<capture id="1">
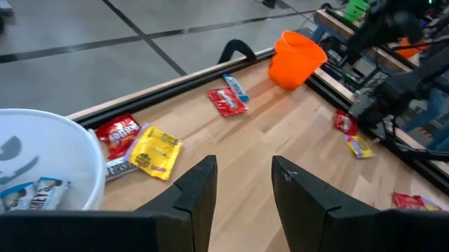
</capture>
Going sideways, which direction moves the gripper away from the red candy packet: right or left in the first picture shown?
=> Right
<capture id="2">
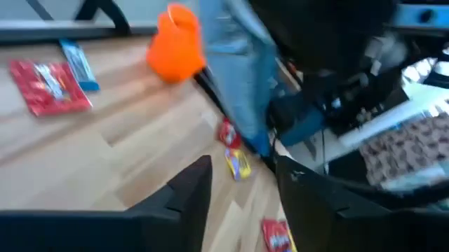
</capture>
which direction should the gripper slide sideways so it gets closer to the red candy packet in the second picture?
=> Left
